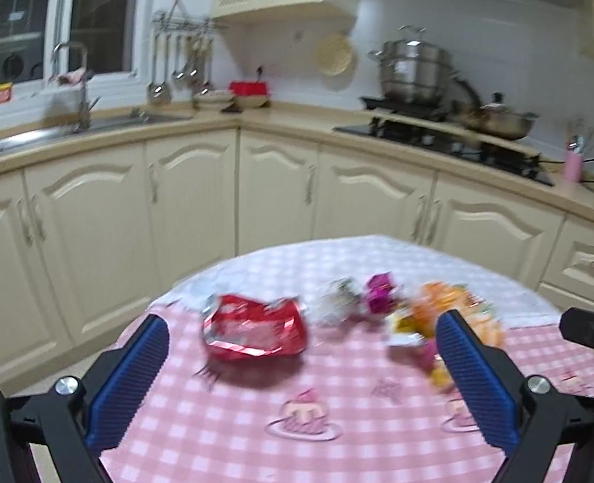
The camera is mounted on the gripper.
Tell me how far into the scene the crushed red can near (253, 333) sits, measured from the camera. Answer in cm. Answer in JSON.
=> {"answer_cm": 26.7}
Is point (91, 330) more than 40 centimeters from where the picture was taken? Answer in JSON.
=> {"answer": true}
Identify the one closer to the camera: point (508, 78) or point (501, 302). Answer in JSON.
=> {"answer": "point (501, 302)"}
